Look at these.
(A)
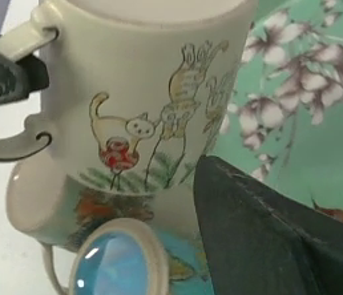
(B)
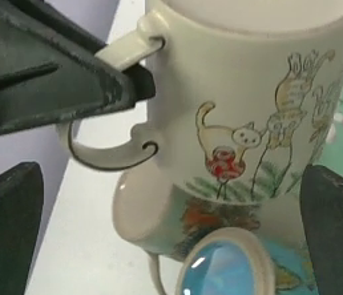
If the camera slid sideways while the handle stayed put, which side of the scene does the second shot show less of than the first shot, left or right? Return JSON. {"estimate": "right"}
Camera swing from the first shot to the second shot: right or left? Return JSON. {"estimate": "left"}
